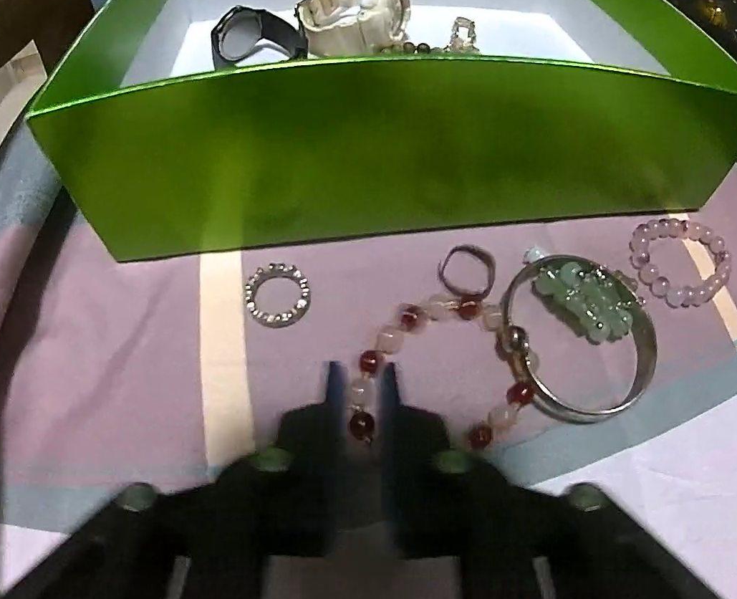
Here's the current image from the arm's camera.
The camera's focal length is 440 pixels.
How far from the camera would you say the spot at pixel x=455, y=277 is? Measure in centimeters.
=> approximately 14.9 cm
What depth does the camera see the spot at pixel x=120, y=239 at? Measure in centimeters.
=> approximately 13.4 cm
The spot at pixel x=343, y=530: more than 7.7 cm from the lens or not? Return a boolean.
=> true
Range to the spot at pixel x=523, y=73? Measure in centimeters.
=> approximately 10.0 cm
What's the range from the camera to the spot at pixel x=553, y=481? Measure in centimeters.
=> approximately 11.7 cm
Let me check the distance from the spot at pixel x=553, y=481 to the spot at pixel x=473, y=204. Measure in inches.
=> approximately 3.8 in
